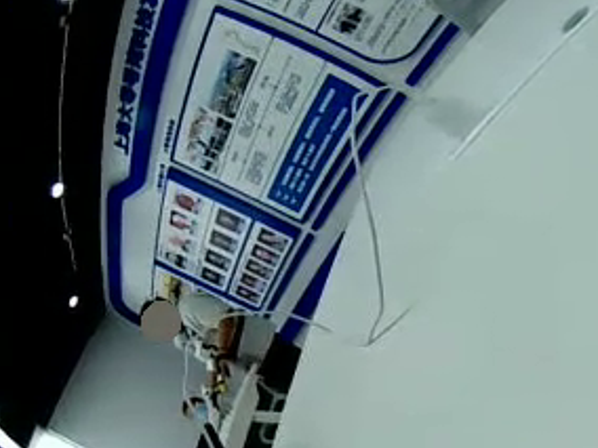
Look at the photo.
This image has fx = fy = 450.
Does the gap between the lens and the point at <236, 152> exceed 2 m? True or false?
True

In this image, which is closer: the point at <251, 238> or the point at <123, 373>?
The point at <251, 238>

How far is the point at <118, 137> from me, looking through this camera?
3.03 m

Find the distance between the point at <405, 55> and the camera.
2.11 m

